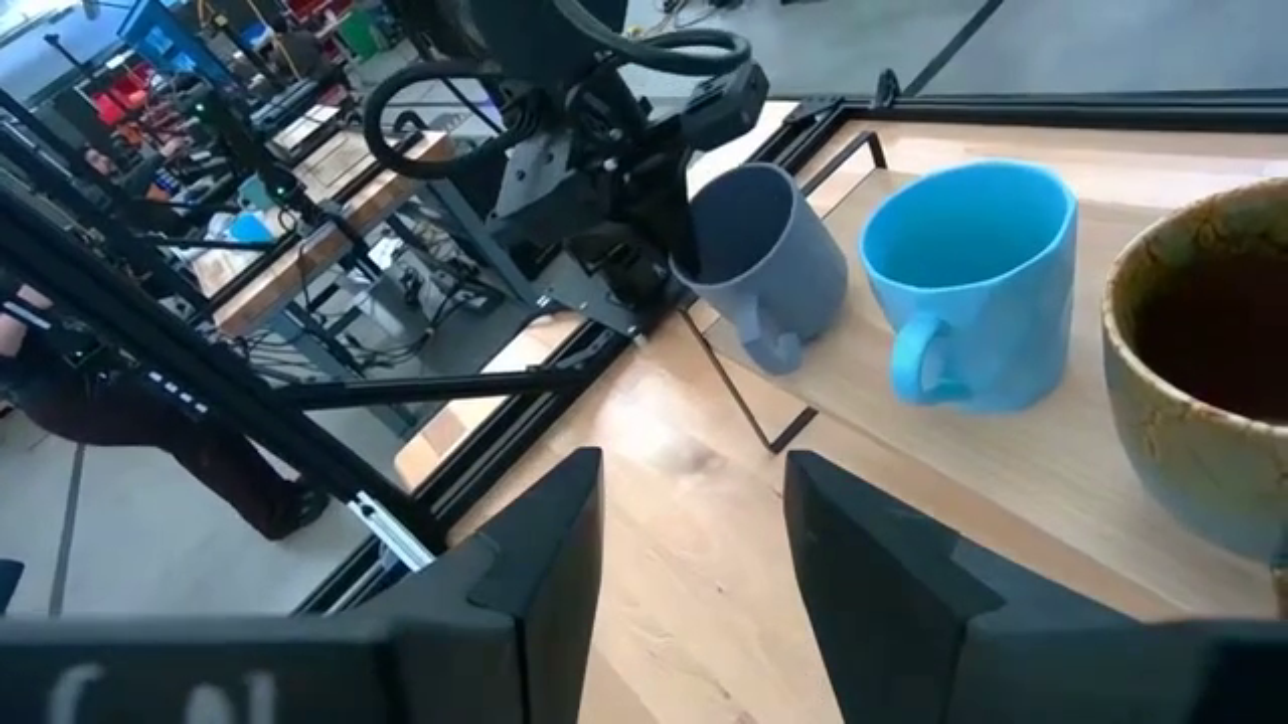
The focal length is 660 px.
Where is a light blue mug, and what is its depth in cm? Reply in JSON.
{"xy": [969, 254], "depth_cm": 33.4}
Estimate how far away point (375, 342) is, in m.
2.72
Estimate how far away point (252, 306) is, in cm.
170.2
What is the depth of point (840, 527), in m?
0.08
